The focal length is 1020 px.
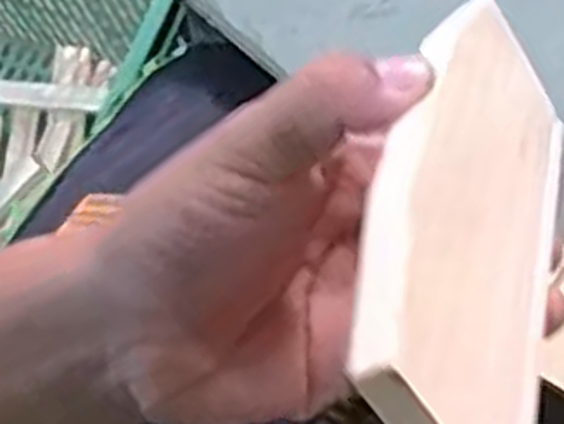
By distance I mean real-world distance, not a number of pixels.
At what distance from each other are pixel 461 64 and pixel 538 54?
25.4 cm

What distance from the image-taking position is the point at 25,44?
1106 mm

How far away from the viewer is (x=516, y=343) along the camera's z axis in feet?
0.867

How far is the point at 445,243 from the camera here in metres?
0.249

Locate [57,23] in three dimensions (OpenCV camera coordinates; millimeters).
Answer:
(-220, -186, 1056)

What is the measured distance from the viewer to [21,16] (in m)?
1.074

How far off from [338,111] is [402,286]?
0.068 meters

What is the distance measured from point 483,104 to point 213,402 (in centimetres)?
12.0

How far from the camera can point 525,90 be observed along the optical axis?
1.117 ft

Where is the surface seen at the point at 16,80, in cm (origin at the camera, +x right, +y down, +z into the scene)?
(-27.3, -13.5, 110.7)

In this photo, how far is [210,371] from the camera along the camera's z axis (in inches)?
11.88

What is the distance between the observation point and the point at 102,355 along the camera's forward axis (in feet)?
0.982

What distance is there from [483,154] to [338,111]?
0.149ft

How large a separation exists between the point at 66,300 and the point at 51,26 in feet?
2.681

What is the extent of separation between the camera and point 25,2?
1.045m

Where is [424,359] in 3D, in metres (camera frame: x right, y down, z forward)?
(0.031, 0.032, 0.222)

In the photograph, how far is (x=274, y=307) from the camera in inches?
12.55
